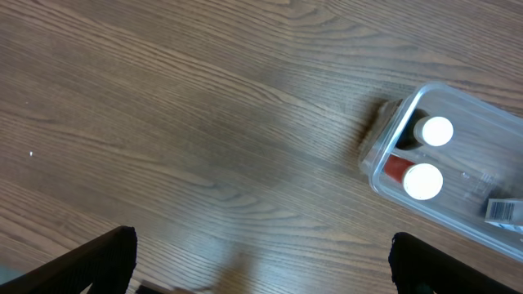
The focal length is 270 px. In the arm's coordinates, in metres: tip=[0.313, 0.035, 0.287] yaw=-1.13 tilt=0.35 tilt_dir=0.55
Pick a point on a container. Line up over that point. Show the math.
Container: at (478, 160)
Spot straight below the gripper: (269, 150)
Error right in the image ≈ 0.297 m
Error up in the image ≈ -0.011 m
Image right, in the arm's axes = (cos(yaw), sin(yaw)) = (cos(-1.13), sin(-1.13)) = (0.427, -0.904)
Image up, in the arm's axes = (-sin(yaw), cos(yaw)) = (0.904, 0.427)
Move = error right × image right + error up × image up = 0.297 × (0.427, -0.904) + (-0.011) × (0.904, 0.427) = (0.117, -0.273) m
Target = tip + move = (0.313, 0.035) + (0.117, -0.273) = (0.430, -0.238) m
Distance to move = √(0.117² + (-0.273)²) = 0.297 m
Lined up already (within 0.02 m)? 0.297 ≥ 0.02, so no
